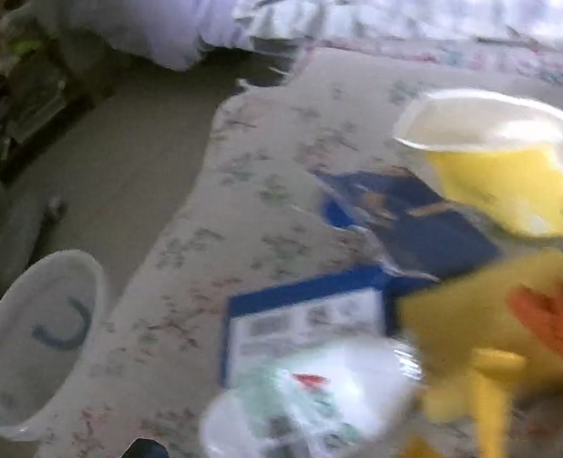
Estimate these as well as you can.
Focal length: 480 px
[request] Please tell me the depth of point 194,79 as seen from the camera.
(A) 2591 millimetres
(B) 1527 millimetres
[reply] (B) 1527 millimetres
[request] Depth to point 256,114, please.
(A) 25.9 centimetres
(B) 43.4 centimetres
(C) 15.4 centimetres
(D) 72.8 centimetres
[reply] (B) 43.4 centimetres
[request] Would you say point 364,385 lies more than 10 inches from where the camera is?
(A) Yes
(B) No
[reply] (B) No
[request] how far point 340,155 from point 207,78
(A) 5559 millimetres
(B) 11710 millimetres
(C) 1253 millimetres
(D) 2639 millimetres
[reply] (C) 1253 millimetres
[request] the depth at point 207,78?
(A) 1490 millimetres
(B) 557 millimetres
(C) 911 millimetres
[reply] (A) 1490 millimetres
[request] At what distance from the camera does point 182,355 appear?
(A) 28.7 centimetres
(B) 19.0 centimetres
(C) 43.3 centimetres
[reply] (A) 28.7 centimetres
